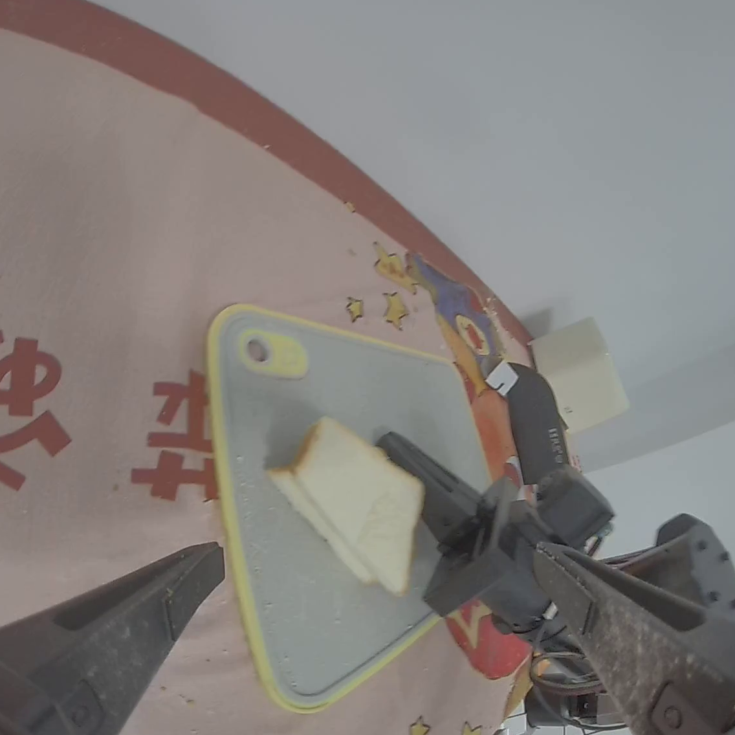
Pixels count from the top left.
width across the bread located at (351, 509):
5.1 cm.
lens-to-bread located at (351, 509) distance:
15.0 cm.
